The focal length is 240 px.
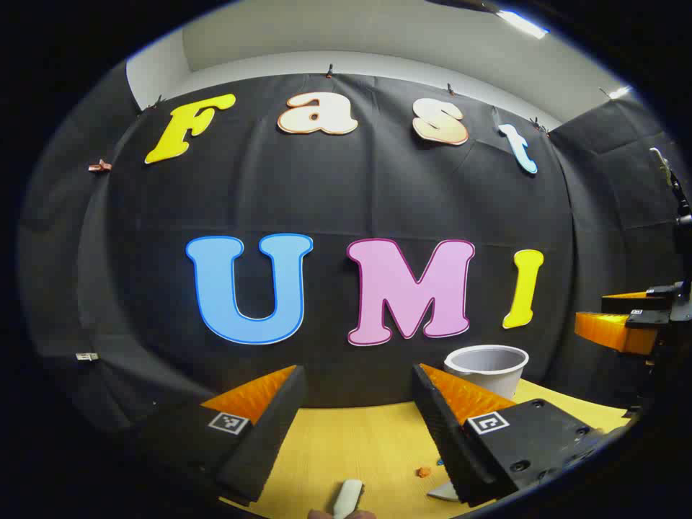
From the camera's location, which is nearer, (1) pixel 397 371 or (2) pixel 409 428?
(2) pixel 409 428

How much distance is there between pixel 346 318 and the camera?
463 mm

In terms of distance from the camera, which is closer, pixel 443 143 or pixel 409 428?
pixel 409 428

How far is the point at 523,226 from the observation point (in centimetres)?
49.2

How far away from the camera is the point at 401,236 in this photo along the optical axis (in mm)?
469

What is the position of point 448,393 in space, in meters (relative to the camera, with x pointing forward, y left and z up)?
(0.090, -0.052, -0.078)

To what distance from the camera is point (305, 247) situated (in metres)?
0.45

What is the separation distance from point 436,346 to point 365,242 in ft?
1.07

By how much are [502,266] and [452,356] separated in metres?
0.29

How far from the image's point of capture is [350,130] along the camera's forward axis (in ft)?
1.51

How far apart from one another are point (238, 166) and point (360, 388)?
2.125ft

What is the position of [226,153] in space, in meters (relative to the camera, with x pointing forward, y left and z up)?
(0.437, 0.283, 0.285)

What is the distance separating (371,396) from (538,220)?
73.1cm

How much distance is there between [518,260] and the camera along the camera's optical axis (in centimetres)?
49.7

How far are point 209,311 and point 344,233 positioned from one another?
35.2 cm

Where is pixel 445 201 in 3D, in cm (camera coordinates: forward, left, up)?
(48.1, -22.7, 15.3)

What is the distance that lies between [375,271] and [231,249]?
302 mm

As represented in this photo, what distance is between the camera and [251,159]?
44.2 cm

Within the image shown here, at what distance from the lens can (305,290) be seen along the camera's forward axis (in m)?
0.45

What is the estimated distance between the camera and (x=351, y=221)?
459 millimetres
